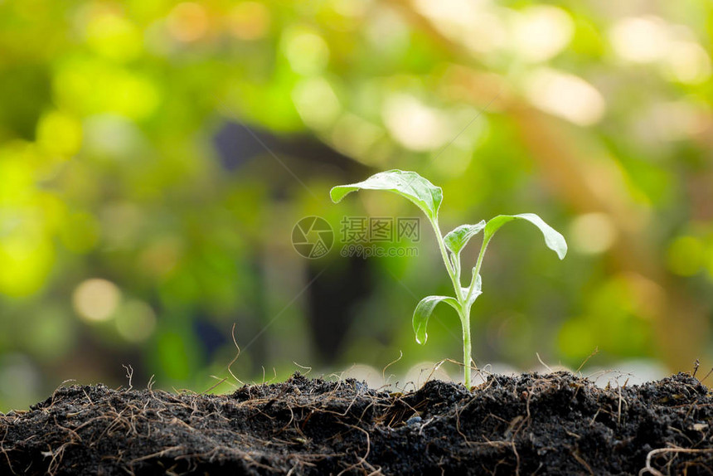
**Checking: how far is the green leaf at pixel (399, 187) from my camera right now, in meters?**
0.396 meters

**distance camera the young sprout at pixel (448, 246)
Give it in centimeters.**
40.7 centimeters

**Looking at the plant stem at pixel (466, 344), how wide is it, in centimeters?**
0.3 centimeters

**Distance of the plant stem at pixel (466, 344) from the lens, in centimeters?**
40.8 centimeters

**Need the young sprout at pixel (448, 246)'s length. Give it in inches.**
3.7 inches

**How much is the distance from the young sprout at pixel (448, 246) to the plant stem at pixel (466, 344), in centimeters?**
4.0 centimeters

